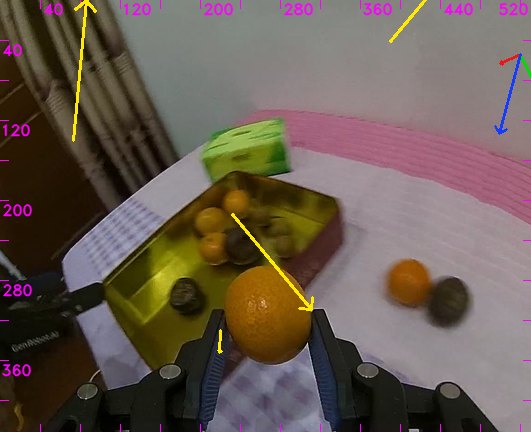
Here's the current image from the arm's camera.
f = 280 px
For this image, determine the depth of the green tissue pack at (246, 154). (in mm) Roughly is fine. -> Roughly 417 mm.
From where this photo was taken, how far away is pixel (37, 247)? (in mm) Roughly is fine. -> Roughly 1047 mm.
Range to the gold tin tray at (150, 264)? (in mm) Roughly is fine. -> Roughly 331 mm.
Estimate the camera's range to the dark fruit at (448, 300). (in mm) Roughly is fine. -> Roughly 187 mm.
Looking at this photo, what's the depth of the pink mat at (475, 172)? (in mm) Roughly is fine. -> Roughly 322 mm.
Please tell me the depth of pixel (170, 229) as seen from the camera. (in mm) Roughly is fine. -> Roughly 341 mm.
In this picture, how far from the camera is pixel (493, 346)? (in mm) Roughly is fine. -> Roughly 163 mm.
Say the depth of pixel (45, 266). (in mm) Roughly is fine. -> Roughly 1094 mm.
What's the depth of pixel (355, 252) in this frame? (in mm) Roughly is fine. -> Roughly 284 mm.
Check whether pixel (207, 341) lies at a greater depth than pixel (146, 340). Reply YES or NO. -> NO.
